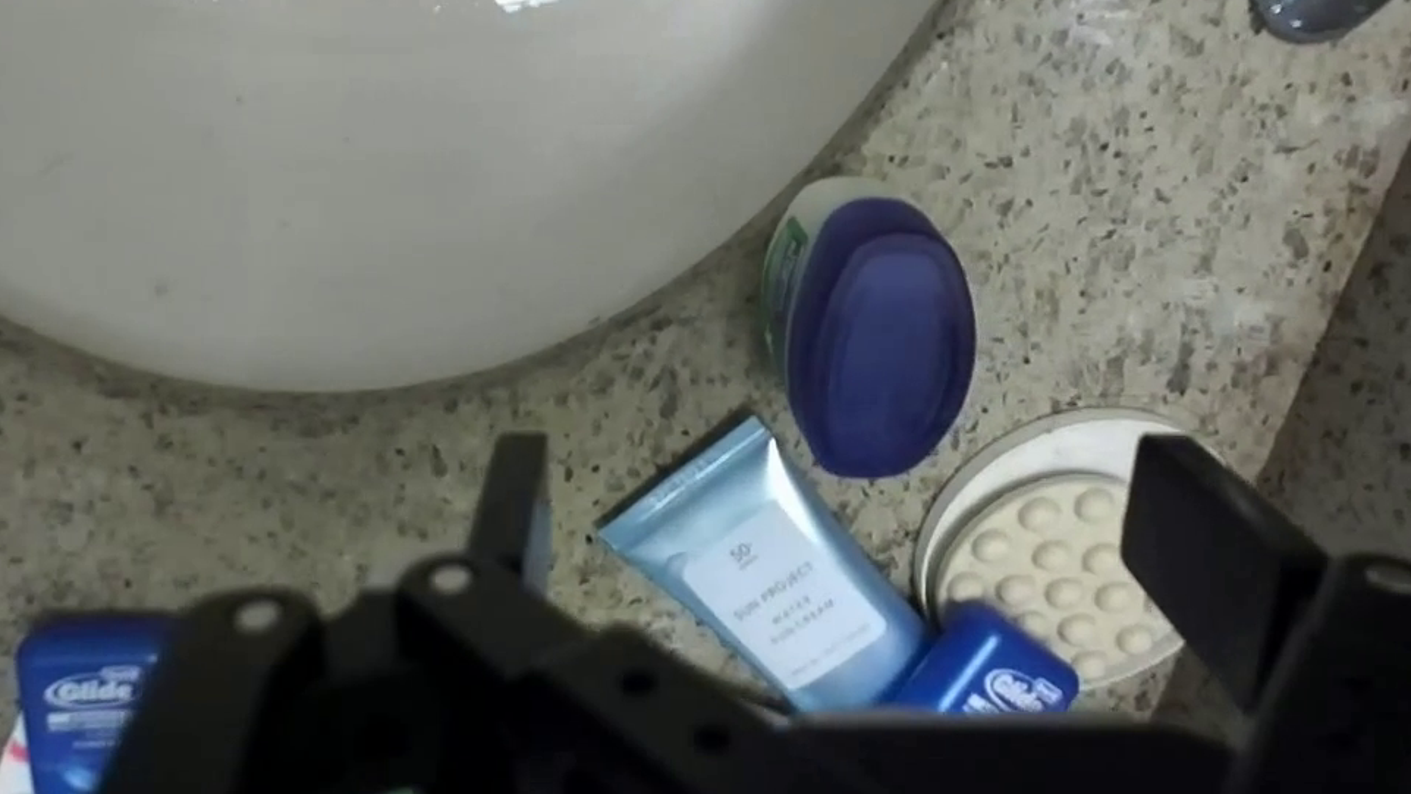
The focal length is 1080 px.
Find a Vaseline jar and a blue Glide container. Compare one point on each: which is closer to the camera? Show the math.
Vaseline jar: at (880, 335), depth ≈ 20.2 cm
Blue Glide container: at (1012, 678), depth ≈ 27.0 cm
Compare the depths: 20.2 < 27.0
Closer: Vaseline jar
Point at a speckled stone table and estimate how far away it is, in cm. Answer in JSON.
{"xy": [272, 510], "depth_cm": 27.6}
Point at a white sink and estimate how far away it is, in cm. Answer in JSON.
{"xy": [272, 188], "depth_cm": 24.8}
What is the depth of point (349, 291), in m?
0.259
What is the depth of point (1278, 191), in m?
0.246
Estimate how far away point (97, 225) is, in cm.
25.1
